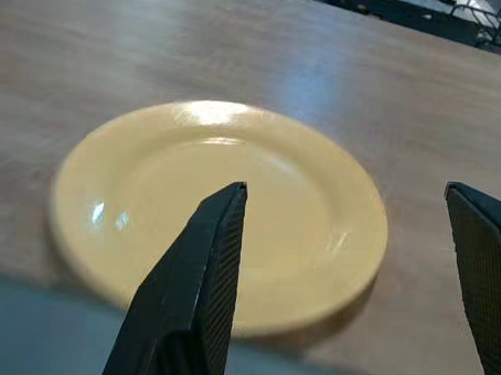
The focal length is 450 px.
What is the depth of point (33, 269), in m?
0.212
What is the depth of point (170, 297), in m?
0.070
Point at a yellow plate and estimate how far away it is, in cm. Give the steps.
Pixel: (129, 188)
Edges: (58, 175), (382, 254)
Apparent size = sqrt((382 - 58)^2 + (254 - 175)^2) = 333 px
True size: about 18.8 cm
Depth = focal length * true size / apparent size = 450 * 18.8 / 333 = 25.4 cm
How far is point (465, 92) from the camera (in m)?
0.568
